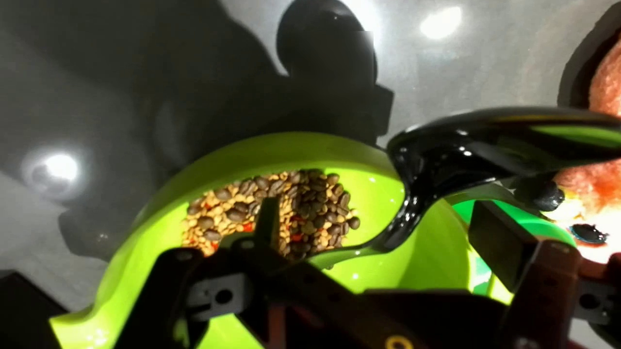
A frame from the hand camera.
How far is the spot at pixel column 23, row 76 located from the spot at pixel column 572, row 101 (inches)? Reply in plain English.
approx 13.1 inches

I need to know which is nearer the camera, the spot at pixel column 484, row 176 or the spot at pixel column 482, row 205. Reply in plain English.
Looks like the spot at pixel column 484, row 176.

Estimate depth: the spot at pixel column 325, row 13. Report lengths in inches. Reply in plain English.
Looks like 7.5 inches.

